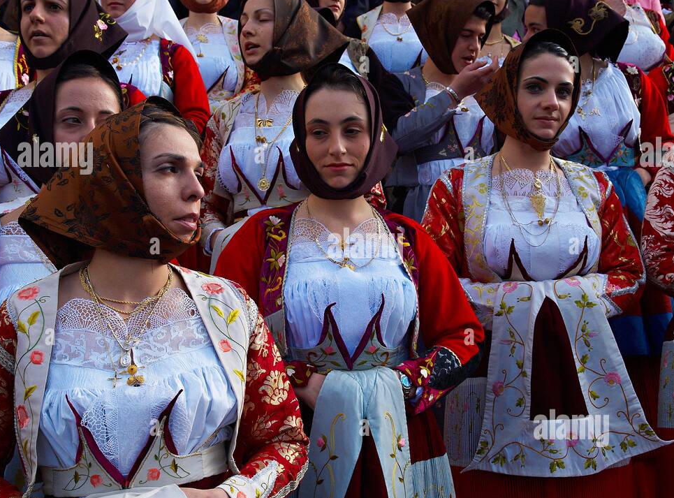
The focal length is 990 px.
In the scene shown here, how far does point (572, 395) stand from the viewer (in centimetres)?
336

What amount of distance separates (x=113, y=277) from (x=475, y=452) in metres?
1.64

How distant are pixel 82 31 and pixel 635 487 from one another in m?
2.69

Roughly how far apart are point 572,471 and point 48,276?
74.4 inches

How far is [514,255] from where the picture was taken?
3459 mm

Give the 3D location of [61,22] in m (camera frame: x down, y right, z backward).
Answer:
(-0.84, -1.02, -3.71)

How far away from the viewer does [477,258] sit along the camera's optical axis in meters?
3.50

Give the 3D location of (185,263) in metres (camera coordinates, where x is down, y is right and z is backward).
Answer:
(0.06, -0.61, -4.01)

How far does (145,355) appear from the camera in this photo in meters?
2.23

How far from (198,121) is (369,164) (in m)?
1.54

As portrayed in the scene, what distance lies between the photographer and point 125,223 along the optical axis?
87.4 inches

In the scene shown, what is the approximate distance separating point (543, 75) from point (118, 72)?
1.91 meters

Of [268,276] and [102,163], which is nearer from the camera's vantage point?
[102,163]

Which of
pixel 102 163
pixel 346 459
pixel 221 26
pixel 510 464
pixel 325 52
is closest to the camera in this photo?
pixel 102 163

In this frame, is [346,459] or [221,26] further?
[221,26]

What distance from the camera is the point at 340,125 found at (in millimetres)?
3059

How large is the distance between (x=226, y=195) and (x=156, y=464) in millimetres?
1991

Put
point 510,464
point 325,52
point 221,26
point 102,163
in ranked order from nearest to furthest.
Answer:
point 102,163 → point 510,464 → point 325,52 → point 221,26

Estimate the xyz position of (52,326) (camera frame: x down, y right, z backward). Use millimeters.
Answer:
(172, -631, -2196)

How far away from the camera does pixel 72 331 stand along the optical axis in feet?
7.30

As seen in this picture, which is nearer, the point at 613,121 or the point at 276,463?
the point at 276,463

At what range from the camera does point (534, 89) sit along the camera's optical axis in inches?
142

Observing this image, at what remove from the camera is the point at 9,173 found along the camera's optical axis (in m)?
3.27
